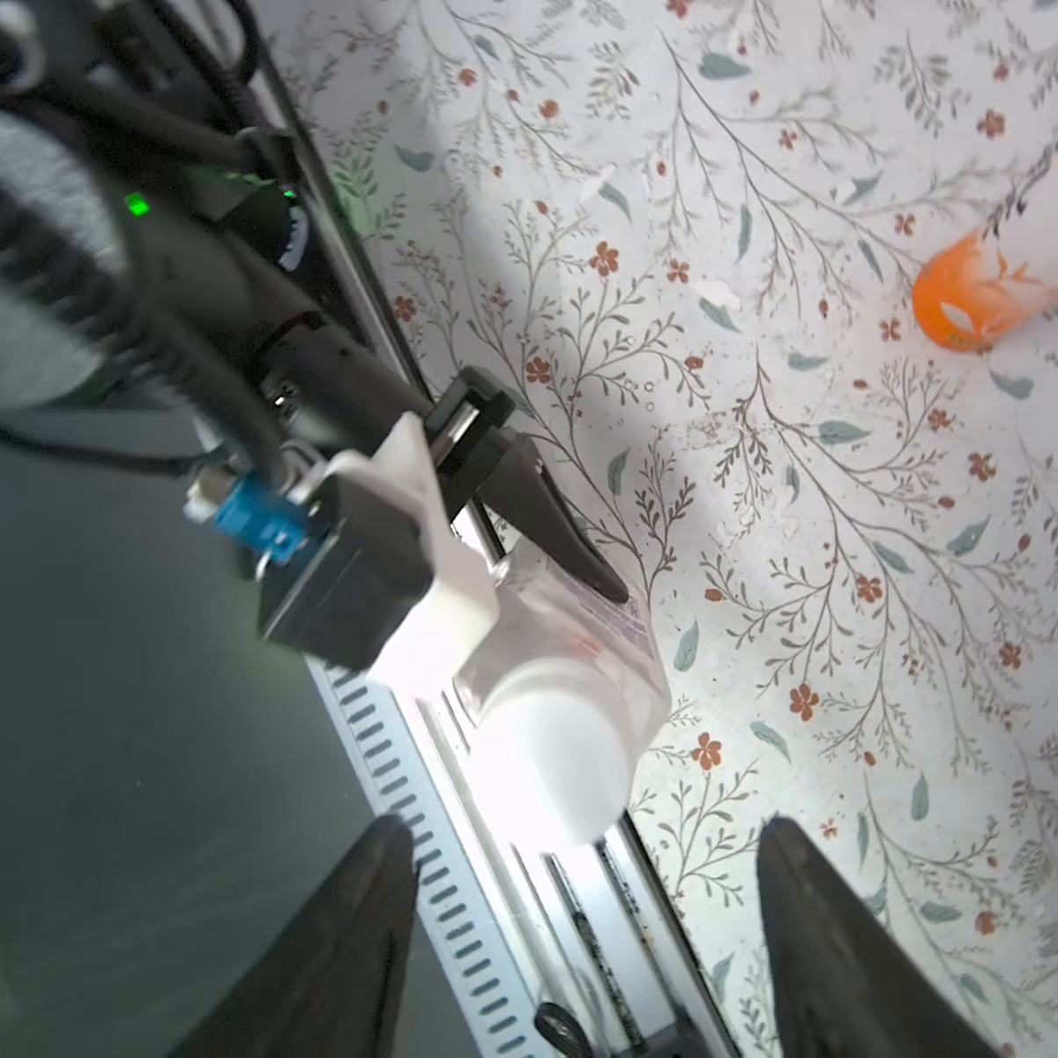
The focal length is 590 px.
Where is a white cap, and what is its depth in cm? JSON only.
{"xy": [577, 787], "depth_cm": 17.4}
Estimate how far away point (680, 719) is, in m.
0.354
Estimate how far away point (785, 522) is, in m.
0.357
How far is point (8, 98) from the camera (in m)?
0.124
